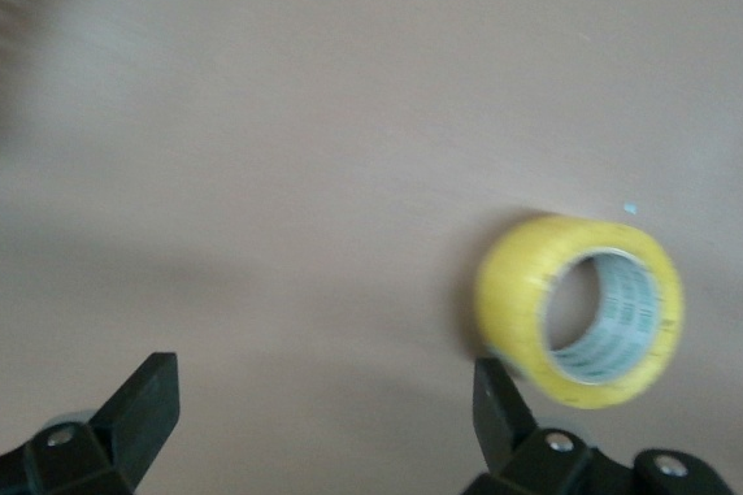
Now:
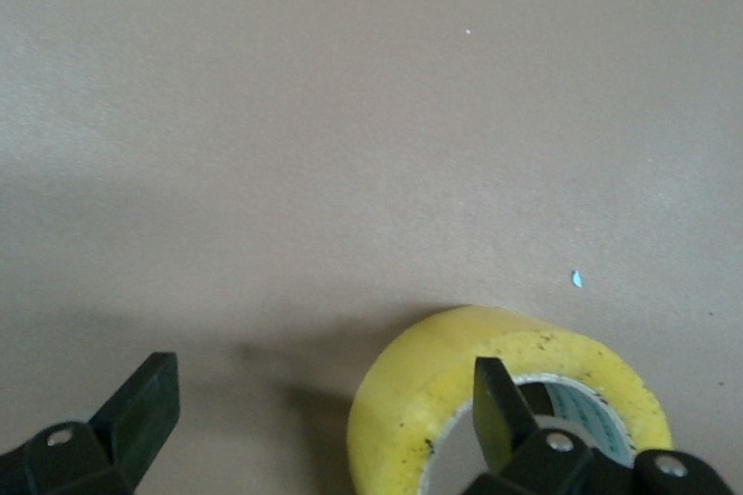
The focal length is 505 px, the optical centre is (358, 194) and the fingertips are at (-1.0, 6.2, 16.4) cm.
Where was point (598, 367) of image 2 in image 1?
[647, 248]
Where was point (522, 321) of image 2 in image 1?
[598, 221]
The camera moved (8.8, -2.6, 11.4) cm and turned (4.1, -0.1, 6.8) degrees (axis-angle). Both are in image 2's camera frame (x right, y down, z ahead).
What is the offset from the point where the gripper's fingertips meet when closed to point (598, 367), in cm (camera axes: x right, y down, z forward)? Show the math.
In image 1: (647, 248)
Lens distortion: small
Without the rotation = (647, 248) rotated by (-4.1, 0.1, -6.8) degrees = (657, 250)
Parallax in y = 250 − 367 = -117 px
Pixels from centre = 250 − 194 = 56 px
Depth = (focal length × move down − pixels from centre × move ahead) / parallax = (505 × (-2.6) − 56 × 11.4) / (-117) = (-1313 − 638.4) / (-117) = -1951.4 / (-117) = 16.7 cm
Right of the camera = (x − centre x) × depth / focal length = (598 − 358) × 16.7 / 505 = 7.9 cm
Down from the camera = (y − centre y) × depth / focal length = (367 − 194) × 16.7 / 505 = 5.7 cm
Offset = (right, down, depth) − fingertips = (7.9, 5.7, 16.7) − (-1.0, 6.2, 16.4) = (8.9, -0.5, 0.3) cm
Between the fingers? no
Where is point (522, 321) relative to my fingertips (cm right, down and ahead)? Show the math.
In image 1: (598, 221)
Lens distortion: small
Without the rotation = (598, 221) rotated by (-4.1, 0.1, -6.8) degrees = (604, 228)
Parallax in y = 228 − 321 = -93 px
Pixels from centre = 228 − 194 = 34 px
Depth = (focal length × move down − pixels from centre × move ahead) / parallax = (505 × (-2.6) − 34 × 11.4) / (-93) = (-1313 − 387.6) / (-93) = -1700.6 / (-93) = 18.3 cm
Right of the camera = (x − centre x) × depth / focal length = (522 − 358) × 18.3 / 505 = 5.9 cm
Down from the camera = (y − centre y) × depth / focal length = (321 − 194) × 18.3 / 505 = 4.6 cm
Offset = (right, down, depth) − fingertips = (5.9, 4.6, 18.3) − (-1.0, 6.2, 16.4) = (6.9, -1.6, 1.9) cm
Between the fingers? no
